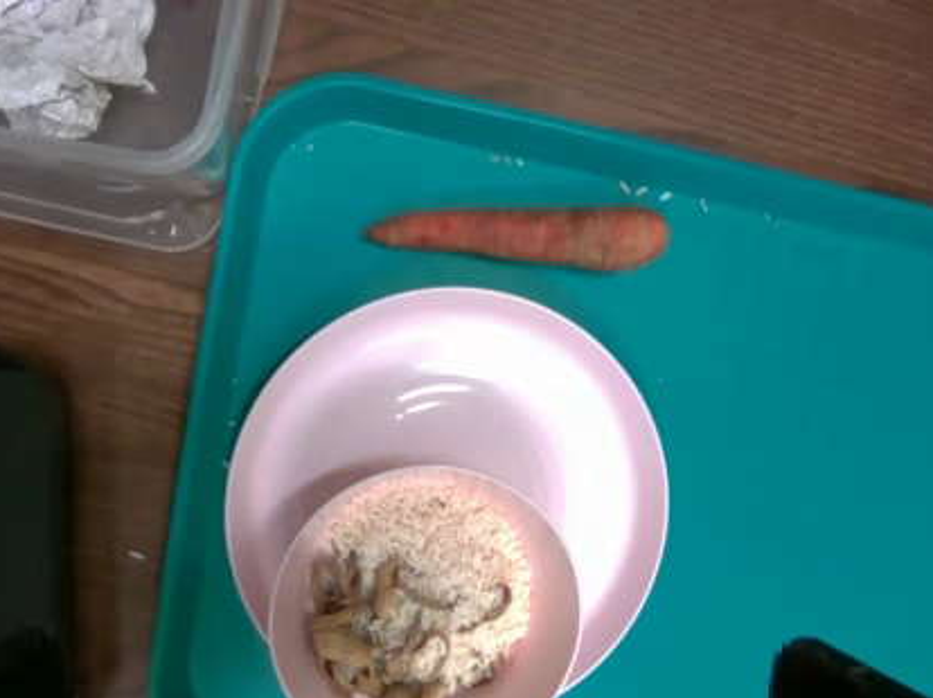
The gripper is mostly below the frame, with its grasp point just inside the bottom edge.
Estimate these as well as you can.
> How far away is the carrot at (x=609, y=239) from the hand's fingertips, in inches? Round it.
roughly 9 inches
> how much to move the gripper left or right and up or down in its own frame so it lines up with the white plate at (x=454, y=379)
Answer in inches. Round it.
right by 1 inch and down by 2 inches
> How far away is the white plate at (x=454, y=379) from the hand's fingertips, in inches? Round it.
roughly 9 inches
